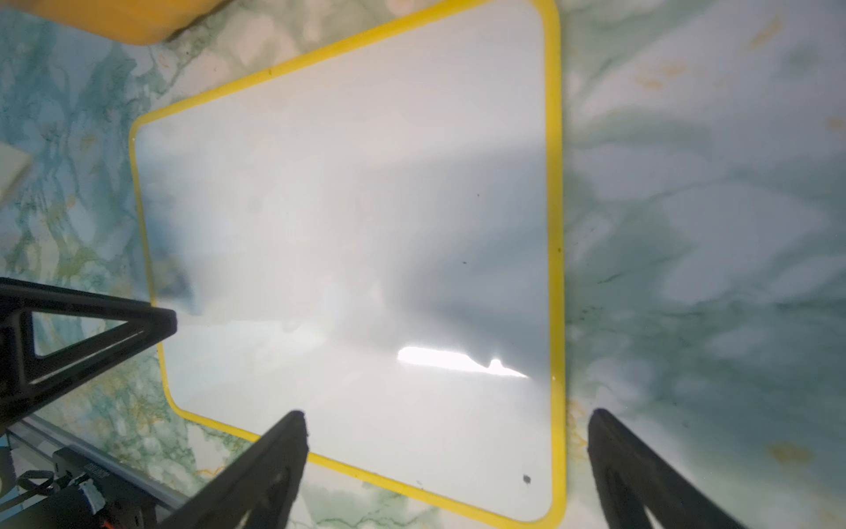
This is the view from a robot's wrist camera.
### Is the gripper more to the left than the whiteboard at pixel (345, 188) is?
no

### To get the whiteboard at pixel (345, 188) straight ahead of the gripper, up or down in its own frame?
up

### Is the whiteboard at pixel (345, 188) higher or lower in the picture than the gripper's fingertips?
higher

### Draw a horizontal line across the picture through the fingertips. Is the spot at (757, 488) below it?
yes

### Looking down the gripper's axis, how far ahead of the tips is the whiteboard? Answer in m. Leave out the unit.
0.087

